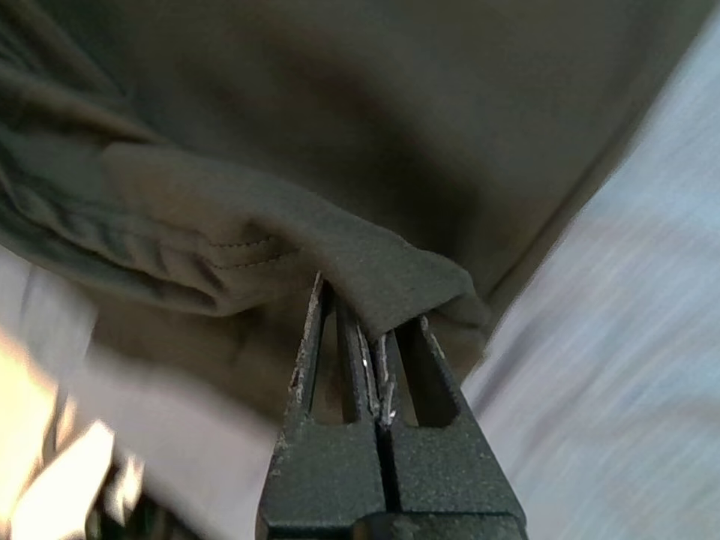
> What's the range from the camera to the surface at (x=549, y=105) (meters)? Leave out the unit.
0.197
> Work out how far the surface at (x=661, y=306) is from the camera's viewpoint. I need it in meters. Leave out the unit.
0.214
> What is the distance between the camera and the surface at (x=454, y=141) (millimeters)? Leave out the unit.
194
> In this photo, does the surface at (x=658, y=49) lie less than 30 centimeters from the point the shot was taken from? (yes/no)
yes
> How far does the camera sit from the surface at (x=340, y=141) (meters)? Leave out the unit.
0.207
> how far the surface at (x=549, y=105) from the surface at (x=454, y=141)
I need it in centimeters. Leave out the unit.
4.0
